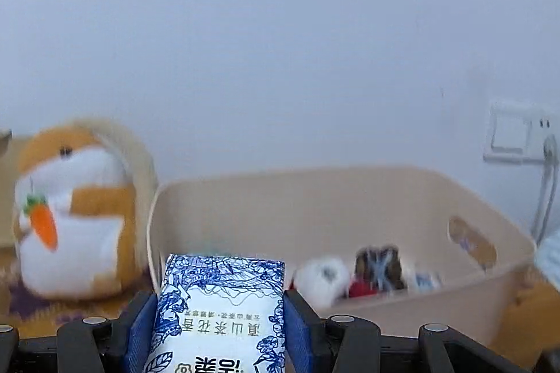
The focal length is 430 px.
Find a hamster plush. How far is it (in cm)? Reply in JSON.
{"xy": [75, 219], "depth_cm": 37.0}
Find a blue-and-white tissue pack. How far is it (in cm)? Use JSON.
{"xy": [215, 359], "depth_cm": 12.4}
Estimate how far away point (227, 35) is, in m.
0.48
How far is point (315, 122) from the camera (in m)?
0.53
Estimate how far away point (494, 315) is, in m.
0.27
